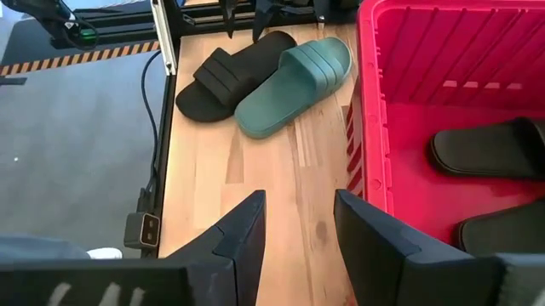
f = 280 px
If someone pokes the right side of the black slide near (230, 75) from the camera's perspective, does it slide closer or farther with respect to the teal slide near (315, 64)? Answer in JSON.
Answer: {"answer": "farther"}
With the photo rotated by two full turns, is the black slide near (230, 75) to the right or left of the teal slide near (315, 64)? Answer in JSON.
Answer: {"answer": "left"}
